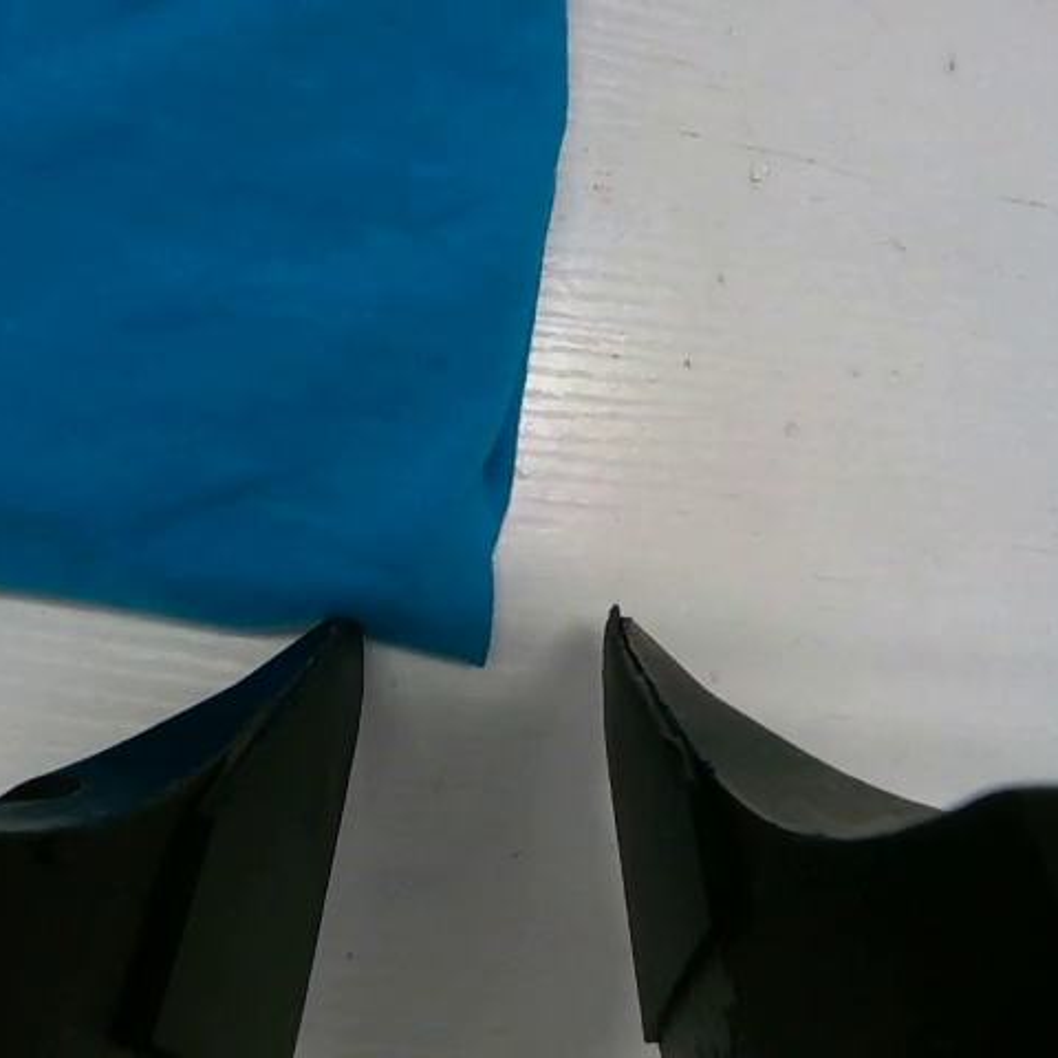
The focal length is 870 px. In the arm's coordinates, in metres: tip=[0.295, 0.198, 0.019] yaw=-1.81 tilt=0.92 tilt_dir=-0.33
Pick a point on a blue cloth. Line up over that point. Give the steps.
Blue cloth: pixel (177, 270)
Spot straight below the gripper: (480, 636)
Gap right in the picture ~ -0.048 m
Gap up in the picture ~ 0.057 m
Picture right, in the arm's axes = (cos(yaw), sin(yaw)) = (cos(-1.81), sin(-1.81)) = (-0.237, -0.972)
Picture up, in the arm's axes = (-sin(yaw), cos(yaw)) = (0.972, -0.237)
Move = gap right * picture right + gap up * picture up = -0.048 * (-0.237, -0.972) + 0.057 * (0.972, -0.237) = (0.067, 0.033) m
Target = tip + move = (0.295, 0.198) + (0.067, 0.033) = (0.362, 0.231) m
Distance to move = sqrt(0.067**2 + 0.033**2) = 0.075 m
Lined up before the move (within 0.02 m)? 0.075 >= 0.02, so no
